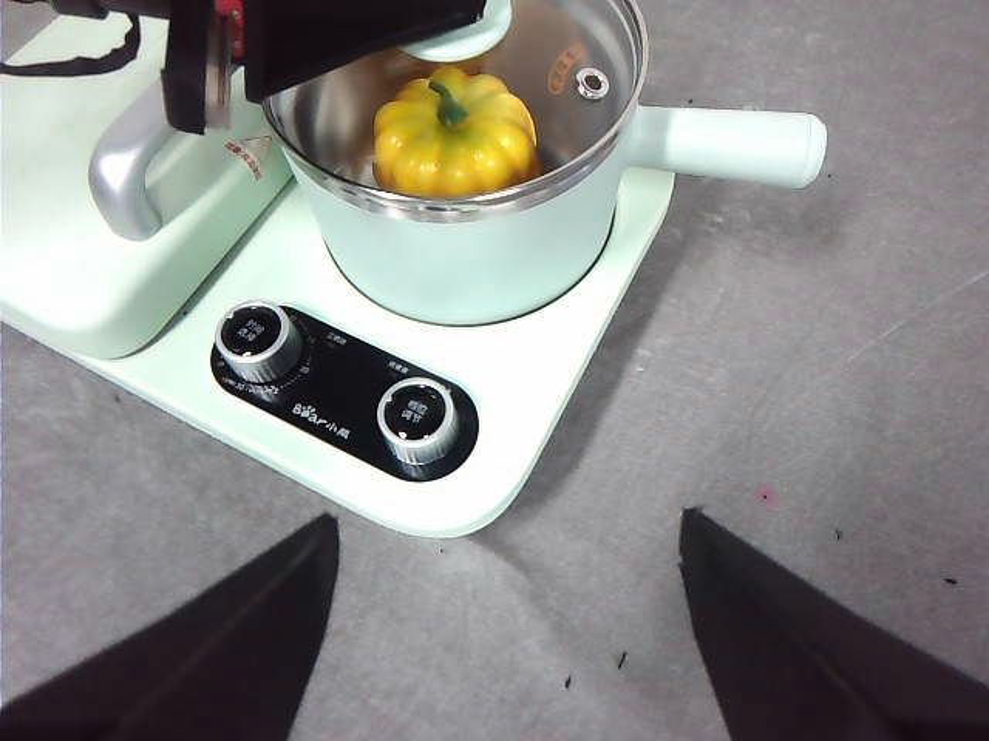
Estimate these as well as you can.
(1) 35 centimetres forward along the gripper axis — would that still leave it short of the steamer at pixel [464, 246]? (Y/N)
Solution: N
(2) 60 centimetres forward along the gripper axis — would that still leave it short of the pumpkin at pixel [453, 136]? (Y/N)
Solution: N
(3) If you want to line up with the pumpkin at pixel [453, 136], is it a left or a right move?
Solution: Left
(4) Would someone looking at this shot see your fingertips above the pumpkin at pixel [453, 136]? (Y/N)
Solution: N
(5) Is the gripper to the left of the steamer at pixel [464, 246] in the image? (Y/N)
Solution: N
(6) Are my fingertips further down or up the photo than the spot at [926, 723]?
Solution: Up
